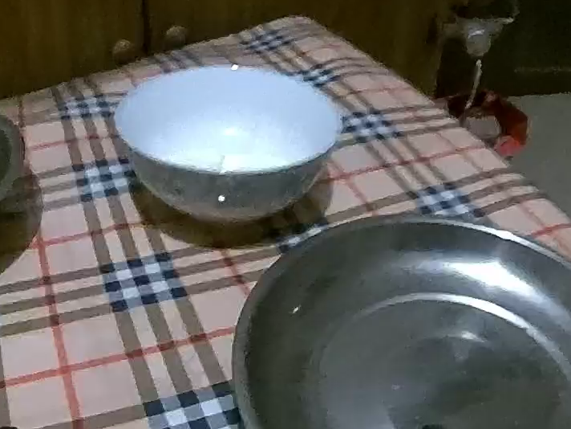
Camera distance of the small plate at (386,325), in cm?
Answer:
29.6
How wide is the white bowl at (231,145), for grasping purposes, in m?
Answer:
0.120
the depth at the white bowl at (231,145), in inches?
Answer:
15.1
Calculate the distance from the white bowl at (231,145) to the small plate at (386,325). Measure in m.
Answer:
0.163
